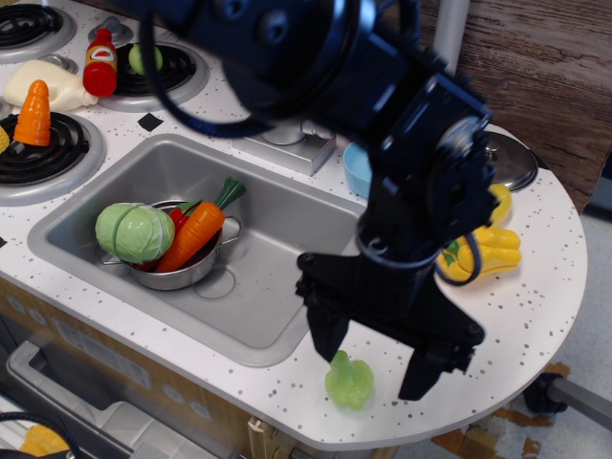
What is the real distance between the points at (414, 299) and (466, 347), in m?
0.03
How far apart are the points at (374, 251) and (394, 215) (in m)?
0.02
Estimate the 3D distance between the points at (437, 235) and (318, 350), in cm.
13.0
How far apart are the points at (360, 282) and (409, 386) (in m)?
0.07
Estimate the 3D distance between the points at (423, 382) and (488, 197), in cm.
11.5
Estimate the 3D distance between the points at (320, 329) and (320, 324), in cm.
0.4
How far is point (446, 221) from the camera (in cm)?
23.3
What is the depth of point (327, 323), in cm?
31.4
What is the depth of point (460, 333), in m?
0.28
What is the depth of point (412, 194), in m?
0.23
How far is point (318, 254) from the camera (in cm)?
31.3
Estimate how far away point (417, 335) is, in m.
0.30
